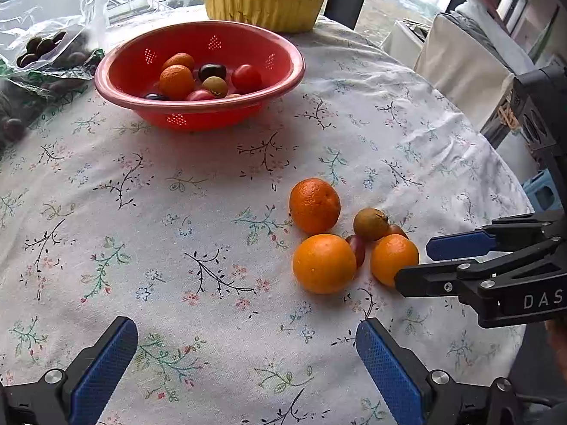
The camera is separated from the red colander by 21.5 centimeters.
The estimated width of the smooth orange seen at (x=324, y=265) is 4.0 centimeters.
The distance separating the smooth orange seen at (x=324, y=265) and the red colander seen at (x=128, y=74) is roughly 26.0 centimeters.
